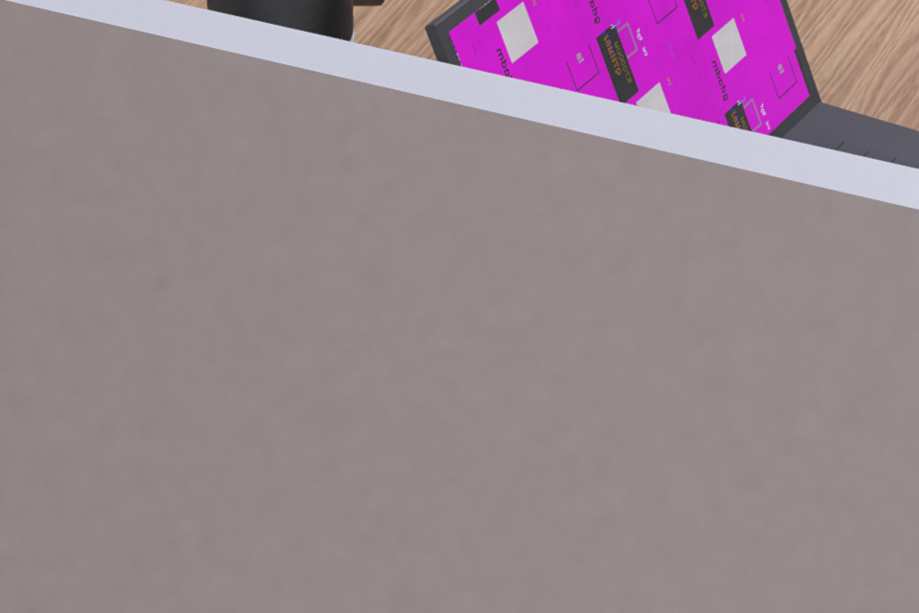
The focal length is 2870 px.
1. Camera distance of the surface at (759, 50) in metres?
1.90 m
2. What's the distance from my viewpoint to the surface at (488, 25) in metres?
1.68 m
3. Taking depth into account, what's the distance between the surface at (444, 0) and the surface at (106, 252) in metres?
1.21 m
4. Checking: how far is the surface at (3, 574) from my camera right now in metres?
1.01 m
